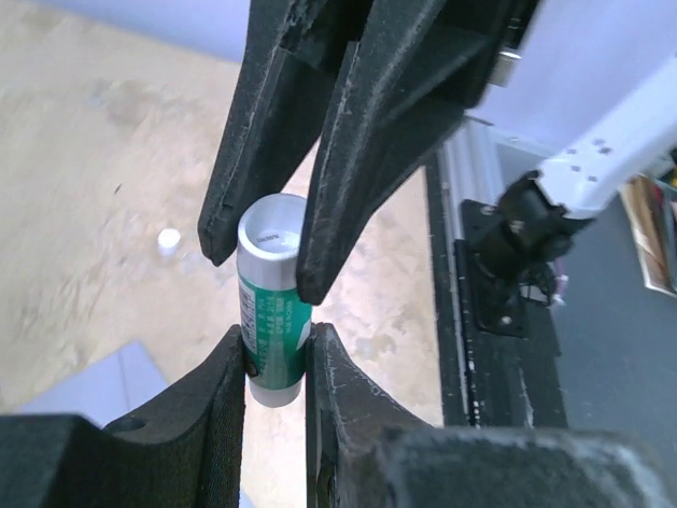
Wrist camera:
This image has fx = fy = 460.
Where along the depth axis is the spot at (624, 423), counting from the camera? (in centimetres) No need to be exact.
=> 55 cm.
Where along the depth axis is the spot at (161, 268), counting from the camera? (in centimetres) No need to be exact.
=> 46 cm.
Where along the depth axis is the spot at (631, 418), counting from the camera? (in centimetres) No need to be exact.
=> 55 cm.
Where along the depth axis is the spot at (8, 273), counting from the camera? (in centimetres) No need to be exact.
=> 40 cm.
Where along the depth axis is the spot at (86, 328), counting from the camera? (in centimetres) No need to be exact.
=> 40 cm.
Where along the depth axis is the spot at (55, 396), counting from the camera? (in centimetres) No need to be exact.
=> 36 cm.
